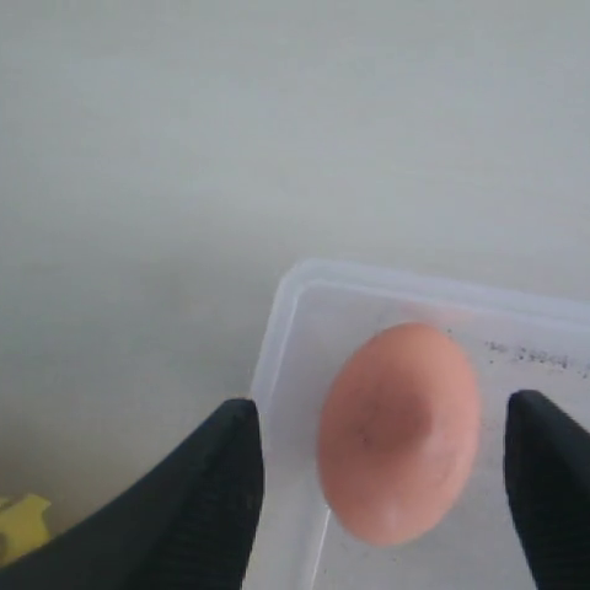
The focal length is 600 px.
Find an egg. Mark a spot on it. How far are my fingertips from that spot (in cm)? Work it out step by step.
Where the fingertips would meet: at (381, 442), depth ≈ 12.0 cm
Egg: at (401, 430), depth ≈ 14.8 cm
Ahead = object depth - fingertip depth = 14.8 - 12.0 = 2.8 cm
Right of the fingertips ≈ 0.5 cm
Down from the fingertips ≈ 0.5 cm
Straight-line distance = sqrt(ahead^2 + right^2 + down^2) = sqrt(2.8^2 + 0.5^2 + 0.5^2) = 2.9 cm
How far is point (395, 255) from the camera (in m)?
0.209
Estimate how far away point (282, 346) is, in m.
0.211
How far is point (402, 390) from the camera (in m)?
0.152
